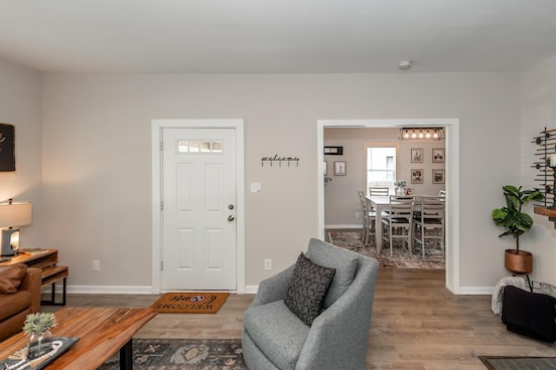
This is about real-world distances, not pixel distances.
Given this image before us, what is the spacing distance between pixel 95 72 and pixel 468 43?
3809mm

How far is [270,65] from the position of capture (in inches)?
135

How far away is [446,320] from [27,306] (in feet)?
11.9

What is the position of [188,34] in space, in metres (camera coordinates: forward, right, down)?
(2.66, -0.72, -1.22)

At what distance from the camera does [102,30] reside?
259 centimetres

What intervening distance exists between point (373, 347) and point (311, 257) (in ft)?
2.92

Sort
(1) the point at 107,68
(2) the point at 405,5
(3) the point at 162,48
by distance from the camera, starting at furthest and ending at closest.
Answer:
(1) the point at 107,68 > (3) the point at 162,48 > (2) the point at 405,5

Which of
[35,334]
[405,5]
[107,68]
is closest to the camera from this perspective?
[35,334]

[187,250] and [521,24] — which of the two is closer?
[521,24]

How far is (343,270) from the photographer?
2224 millimetres

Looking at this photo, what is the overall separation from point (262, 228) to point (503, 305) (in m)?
2.40

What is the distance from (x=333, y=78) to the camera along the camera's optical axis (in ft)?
12.2

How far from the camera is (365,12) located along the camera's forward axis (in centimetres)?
230

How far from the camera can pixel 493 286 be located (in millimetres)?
3736

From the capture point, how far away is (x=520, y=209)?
3473 mm

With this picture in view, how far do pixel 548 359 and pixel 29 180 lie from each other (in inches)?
199

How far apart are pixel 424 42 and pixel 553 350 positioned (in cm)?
270

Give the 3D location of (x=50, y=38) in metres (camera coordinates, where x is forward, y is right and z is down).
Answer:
(2.76, -1.91, -1.23)

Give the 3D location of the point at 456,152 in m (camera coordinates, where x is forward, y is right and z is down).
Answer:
(3.69, 2.00, -0.36)

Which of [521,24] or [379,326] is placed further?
[379,326]

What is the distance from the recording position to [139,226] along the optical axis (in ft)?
12.4

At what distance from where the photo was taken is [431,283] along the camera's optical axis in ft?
13.6

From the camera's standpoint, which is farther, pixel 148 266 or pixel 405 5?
pixel 148 266
